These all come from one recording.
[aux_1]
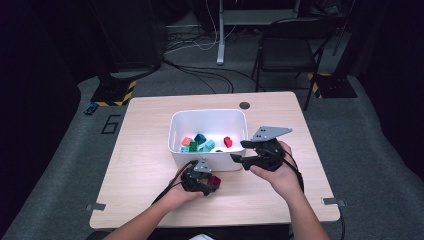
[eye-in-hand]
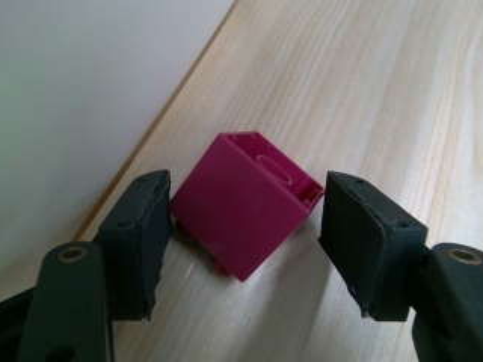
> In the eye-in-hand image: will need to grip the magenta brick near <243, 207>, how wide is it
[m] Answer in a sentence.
The magenta brick near <243, 207> is roughly 0.028 m across.
